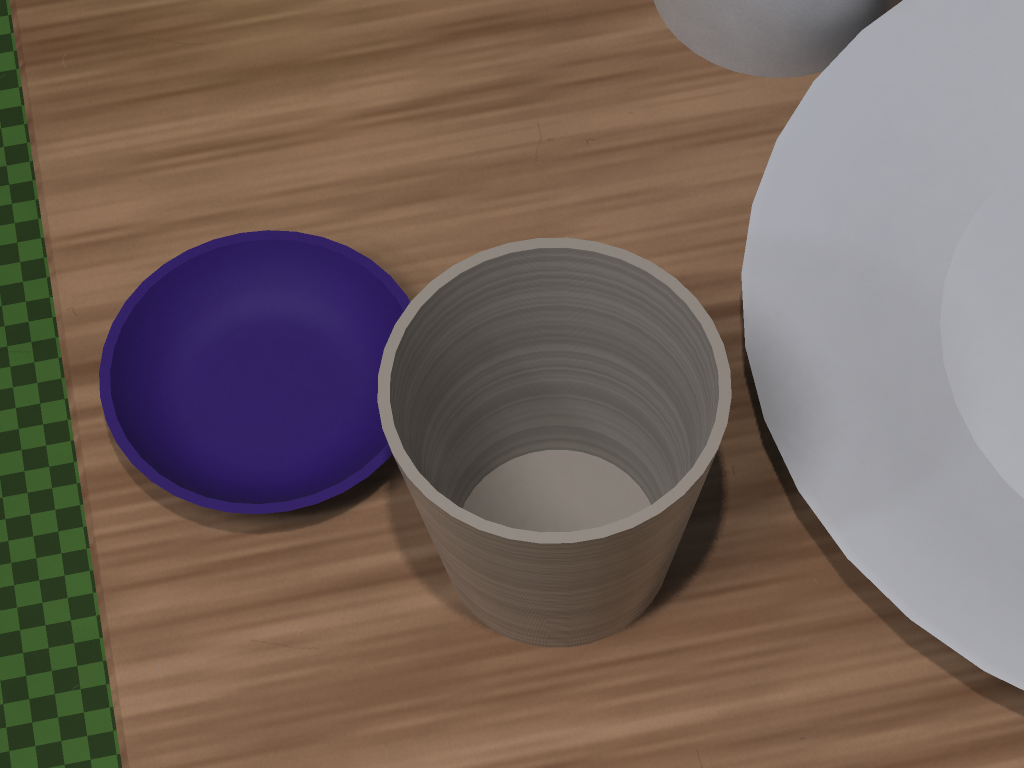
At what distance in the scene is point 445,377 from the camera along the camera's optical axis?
0.762 metres

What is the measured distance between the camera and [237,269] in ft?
2.723

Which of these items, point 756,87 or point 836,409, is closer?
point 836,409

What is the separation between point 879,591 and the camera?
2.588ft

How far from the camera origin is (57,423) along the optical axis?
62.50 inches

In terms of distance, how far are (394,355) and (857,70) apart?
19.2 centimetres

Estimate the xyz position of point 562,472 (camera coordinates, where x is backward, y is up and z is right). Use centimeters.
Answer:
(-80.4, -2.4, 1.4)

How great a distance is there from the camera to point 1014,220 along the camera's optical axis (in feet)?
2.762

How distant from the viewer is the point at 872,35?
852 mm

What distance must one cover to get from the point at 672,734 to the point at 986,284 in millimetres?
162

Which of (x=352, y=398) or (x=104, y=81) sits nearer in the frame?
(x=352, y=398)

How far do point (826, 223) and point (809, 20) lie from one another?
0.063 metres

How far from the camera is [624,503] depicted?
2.622ft

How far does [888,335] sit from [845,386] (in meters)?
0.024

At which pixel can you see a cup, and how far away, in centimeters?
(555, 430), 80.1 centimeters

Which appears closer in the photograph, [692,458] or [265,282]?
[692,458]

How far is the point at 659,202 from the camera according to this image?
0.853 metres

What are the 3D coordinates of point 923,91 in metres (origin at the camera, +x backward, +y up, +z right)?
(-0.852, 0.084, 0.118)
